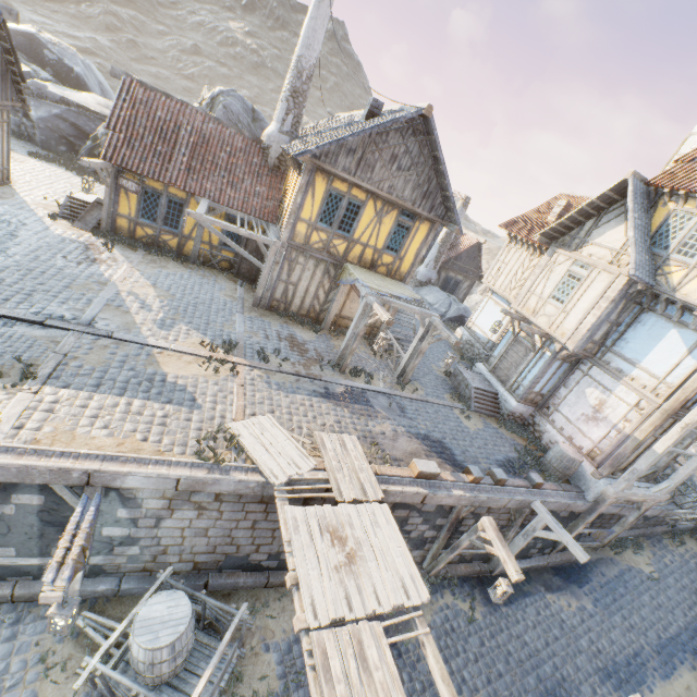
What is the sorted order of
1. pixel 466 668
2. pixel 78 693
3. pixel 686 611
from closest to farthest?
pixel 78 693 < pixel 466 668 < pixel 686 611

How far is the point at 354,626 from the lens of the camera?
5.47 m

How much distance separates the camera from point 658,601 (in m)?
12.8

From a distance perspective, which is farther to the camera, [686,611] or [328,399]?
[686,611]

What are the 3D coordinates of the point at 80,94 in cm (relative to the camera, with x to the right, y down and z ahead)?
(-2020, -1913, 2622)

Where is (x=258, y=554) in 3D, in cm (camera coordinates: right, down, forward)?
(-218, 500, 844)

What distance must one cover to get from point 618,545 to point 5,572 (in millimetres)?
19580

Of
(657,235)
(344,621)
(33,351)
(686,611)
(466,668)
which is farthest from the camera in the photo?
(686,611)

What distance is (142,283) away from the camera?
40.4 feet

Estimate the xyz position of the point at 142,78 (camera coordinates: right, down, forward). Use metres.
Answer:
(-29.76, -38.87, 50.25)

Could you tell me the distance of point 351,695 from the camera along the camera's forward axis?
4.76 m

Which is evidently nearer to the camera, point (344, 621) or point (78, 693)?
point (344, 621)

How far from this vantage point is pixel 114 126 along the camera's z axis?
13.1 metres

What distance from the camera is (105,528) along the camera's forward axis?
689 cm

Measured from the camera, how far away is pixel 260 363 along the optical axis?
1103cm

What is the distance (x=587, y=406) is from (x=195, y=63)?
81435 millimetres

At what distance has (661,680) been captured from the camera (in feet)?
34.8

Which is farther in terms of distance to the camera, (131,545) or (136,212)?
(136,212)

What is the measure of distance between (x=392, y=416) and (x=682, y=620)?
505 inches

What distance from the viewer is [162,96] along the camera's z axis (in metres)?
14.1

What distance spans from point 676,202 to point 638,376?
585cm

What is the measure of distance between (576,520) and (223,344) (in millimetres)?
13615

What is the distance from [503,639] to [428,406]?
282 inches
